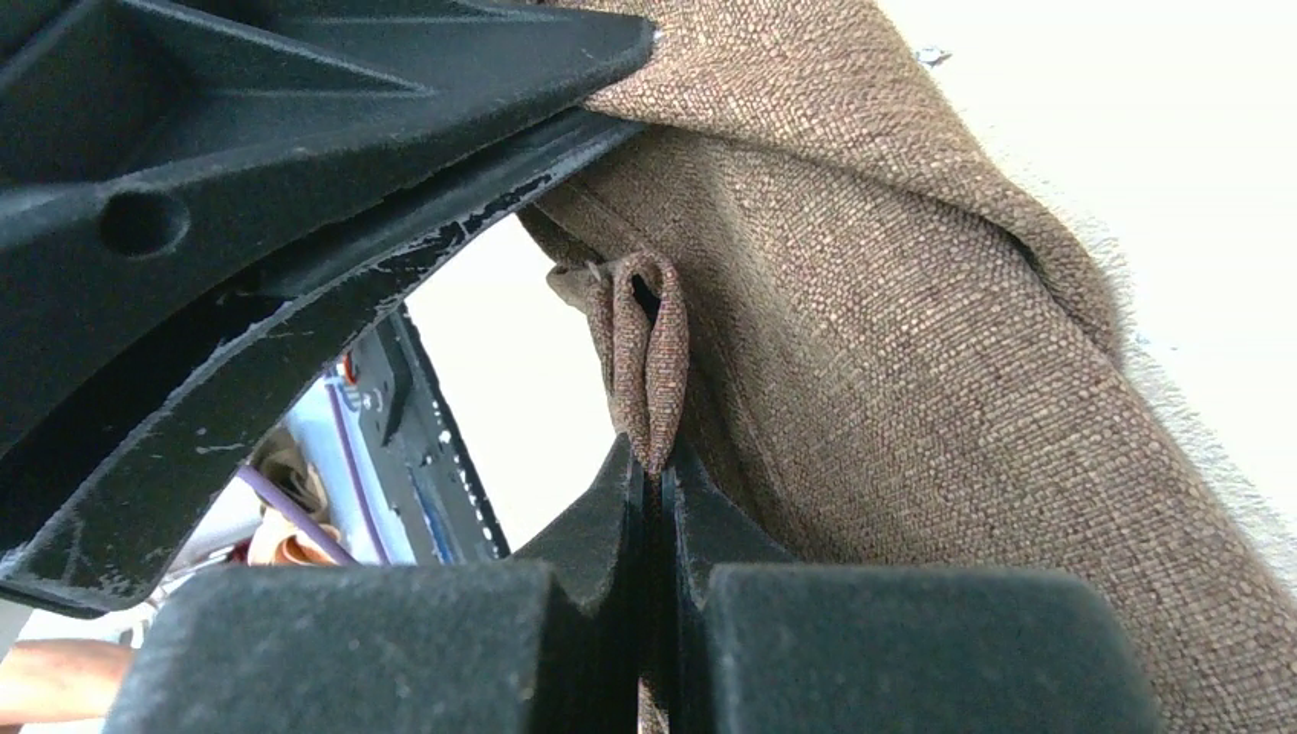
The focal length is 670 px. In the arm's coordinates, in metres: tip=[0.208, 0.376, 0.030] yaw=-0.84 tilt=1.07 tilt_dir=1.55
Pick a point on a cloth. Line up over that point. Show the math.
Cloth: at (921, 424)
Going straight down, the gripper lands at: (653, 445)
Gap right in the picture ~ 0.063 m
Gap up in the picture ~ 0.020 m
Picture right, in the arm's axes = (cos(yaw), sin(yaw)) = (cos(-0.84), sin(-0.84)) = (0.667, -0.745)
Picture up, in the arm's axes = (-sin(yaw), cos(yaw)) = (0.745, 0.667)
Move = gap right * picture right + gap up * picture up = 0.063 * (0.667, -0.745) + 0.020 * (0.745, 0.667) = (0.057, -0.034) m
New position = tip + move = (0.208, 0.376) + (0.057, -0.034) = (0.265, 0.342) m
Distance to move = sqrt(0.057**2 + (-0.034)**2) = 0.066 m
Lined up already (within 0.02 m)? 0.066 >= 0.02, so no
